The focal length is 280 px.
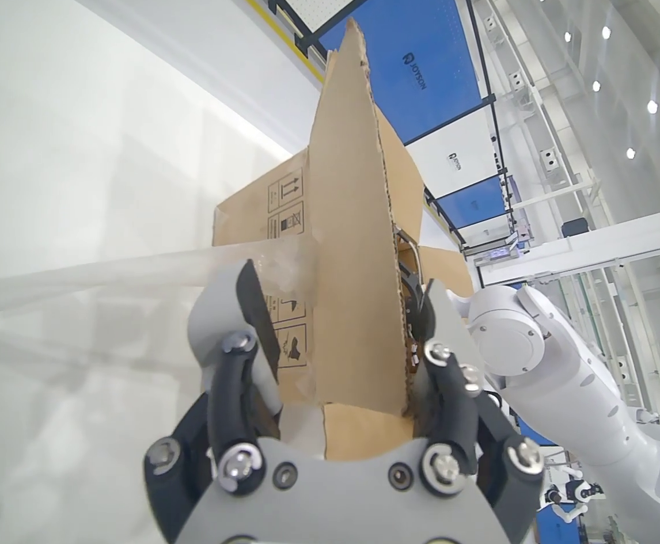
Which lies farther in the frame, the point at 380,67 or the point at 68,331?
the point at 380,67

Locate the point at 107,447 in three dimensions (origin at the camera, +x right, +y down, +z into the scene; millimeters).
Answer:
(-183, 144, 217)

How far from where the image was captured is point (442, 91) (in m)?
2.377

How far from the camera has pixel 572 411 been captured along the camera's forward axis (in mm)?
263

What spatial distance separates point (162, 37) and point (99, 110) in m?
1.198

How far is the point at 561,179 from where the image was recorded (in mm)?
5238

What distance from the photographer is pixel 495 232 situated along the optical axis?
4890mm

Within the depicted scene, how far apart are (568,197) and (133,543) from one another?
23.872 ft

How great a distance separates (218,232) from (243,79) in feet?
4.894

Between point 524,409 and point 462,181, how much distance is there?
3832 mm

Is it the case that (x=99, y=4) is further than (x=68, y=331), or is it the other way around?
(x=99, y=4)

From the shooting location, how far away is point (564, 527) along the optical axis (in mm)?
3760

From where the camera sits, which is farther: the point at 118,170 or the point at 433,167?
the point at 433,167

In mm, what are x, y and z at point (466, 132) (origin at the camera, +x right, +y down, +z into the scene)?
(1413, -1460, 2801)

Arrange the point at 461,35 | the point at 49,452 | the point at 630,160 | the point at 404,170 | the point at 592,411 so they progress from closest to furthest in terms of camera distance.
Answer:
the point at 49,452, the point at 592,411, the point at 404,170, the point at 461,35, the point at 630,160

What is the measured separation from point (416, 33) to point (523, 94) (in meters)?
5.300

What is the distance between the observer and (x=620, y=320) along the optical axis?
503.6 centimetres

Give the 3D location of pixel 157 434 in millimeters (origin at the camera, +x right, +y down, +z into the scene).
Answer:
(-160, 150, 247)

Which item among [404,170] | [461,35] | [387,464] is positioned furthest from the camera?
[461,35]

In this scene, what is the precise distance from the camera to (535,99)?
534.1 cm

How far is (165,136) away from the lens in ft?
1.092

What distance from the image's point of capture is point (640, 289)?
16.216 feet

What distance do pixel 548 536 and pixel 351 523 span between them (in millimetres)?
6931
